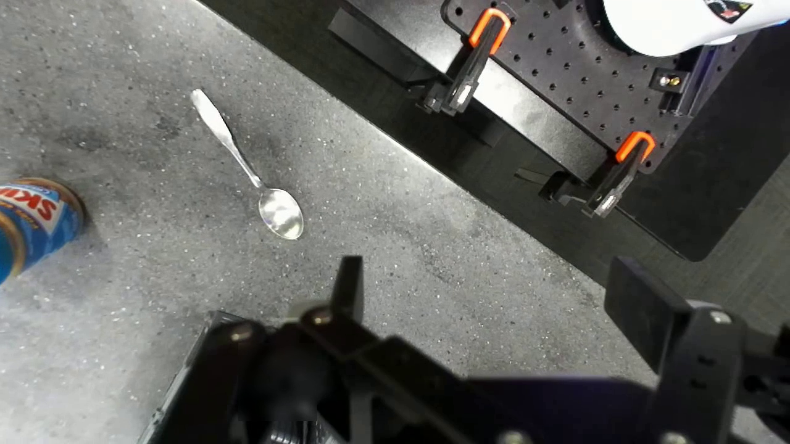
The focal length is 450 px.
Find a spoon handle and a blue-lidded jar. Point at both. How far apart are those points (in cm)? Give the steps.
Spoon handle: at (207, 110), depth ≈ 43.7 cm
Blue-lidded jar: at (42, 211), depth ≈ 40.1 cm
Gap across the image ≈ 16.4 cm
Depth gap = 43.7 - 40.1 = 3.6 cm
Straight-line distance = sqrt(gap across the image^2 + depth gap^2) = sqrt(16.4^2 + 3.6^2) = 16.8 cm
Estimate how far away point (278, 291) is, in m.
0.510
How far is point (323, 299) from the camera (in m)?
0.522
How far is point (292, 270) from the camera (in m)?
0.505
